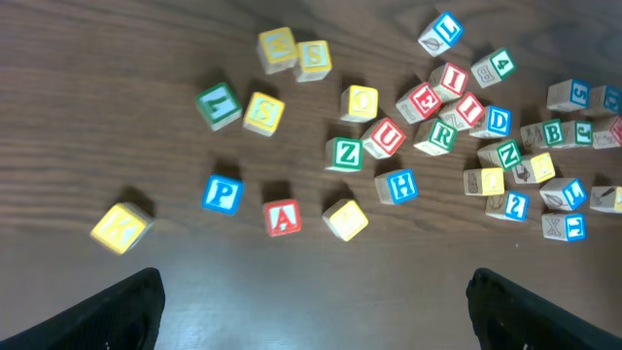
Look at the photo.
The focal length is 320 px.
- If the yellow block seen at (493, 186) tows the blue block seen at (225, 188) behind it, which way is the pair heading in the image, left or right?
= right
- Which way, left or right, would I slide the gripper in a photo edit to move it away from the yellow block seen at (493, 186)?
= left
